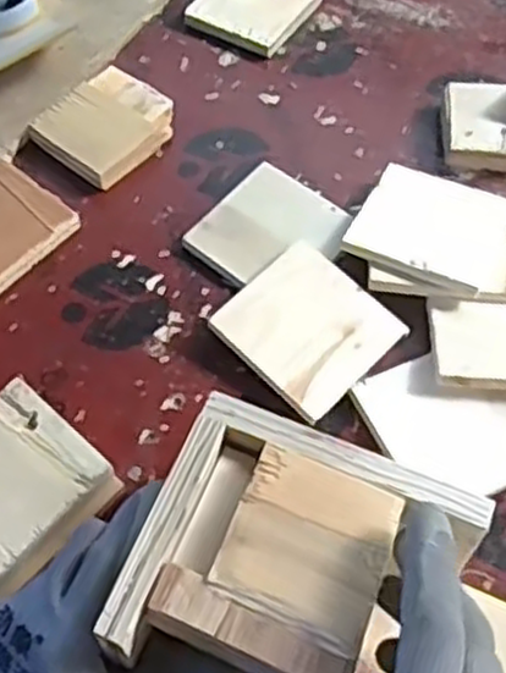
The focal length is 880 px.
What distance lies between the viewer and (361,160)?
64.4cm

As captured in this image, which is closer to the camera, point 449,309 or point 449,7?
point 449,309

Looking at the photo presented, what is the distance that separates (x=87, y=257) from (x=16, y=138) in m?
0.127

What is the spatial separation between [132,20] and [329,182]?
23.3cm

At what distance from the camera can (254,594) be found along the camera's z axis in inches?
15.76

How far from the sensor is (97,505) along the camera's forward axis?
499 mm

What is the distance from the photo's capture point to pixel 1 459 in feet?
1.619

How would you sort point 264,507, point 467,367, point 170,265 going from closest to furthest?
point 264,507, point 467,367, point 170,265

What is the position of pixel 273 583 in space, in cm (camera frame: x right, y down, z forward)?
(0.8, 10.7, 40.3)

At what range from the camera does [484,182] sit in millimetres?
633

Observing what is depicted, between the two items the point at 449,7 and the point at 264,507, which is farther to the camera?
the point at 449,7

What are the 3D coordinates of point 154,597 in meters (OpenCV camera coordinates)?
(-0.044, 0.114, 0.399)

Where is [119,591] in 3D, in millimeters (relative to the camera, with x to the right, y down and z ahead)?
(-60, 112, 400)

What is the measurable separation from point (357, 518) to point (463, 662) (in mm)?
78

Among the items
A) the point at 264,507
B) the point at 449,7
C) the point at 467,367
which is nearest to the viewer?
the point at 264,507

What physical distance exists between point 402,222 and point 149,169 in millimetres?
190

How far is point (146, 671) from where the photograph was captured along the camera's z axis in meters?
0.424

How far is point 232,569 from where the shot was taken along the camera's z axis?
40.4 centimetres

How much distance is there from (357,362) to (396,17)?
33.1 centimetres

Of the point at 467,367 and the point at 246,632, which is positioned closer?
the point at 246,632

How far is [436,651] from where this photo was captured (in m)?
0.358

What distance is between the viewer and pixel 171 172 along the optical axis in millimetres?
638
